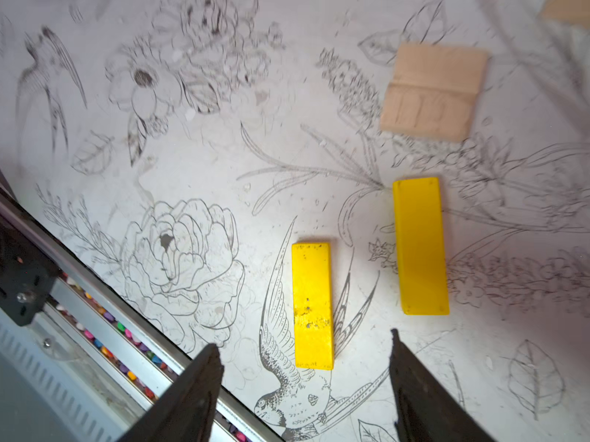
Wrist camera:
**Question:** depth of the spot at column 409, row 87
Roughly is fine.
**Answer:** 18 cm

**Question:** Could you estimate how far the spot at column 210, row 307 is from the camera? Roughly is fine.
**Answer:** 23 cm

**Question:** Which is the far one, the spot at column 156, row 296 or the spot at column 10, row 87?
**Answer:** the spot at column 10, row 87

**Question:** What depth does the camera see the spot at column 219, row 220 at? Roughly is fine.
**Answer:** 23 cm

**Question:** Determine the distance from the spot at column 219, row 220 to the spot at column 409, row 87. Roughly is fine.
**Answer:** 19 cm

